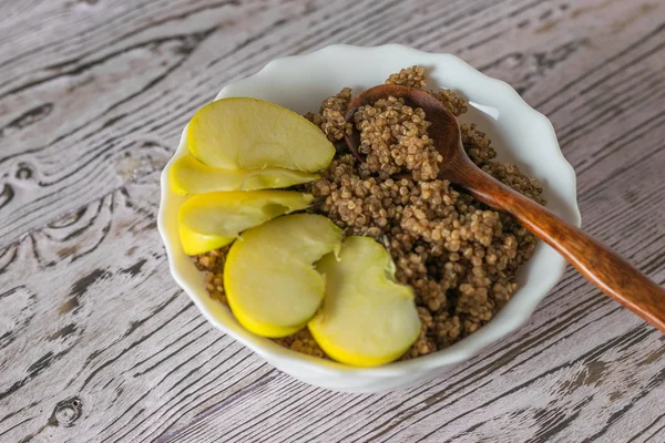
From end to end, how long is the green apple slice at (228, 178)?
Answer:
57 mm.
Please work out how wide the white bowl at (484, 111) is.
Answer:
166 mm.
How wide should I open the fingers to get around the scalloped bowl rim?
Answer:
145 mm.
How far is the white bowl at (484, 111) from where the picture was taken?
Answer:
453 mm.
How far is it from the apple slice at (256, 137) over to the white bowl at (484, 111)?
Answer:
105 mm.
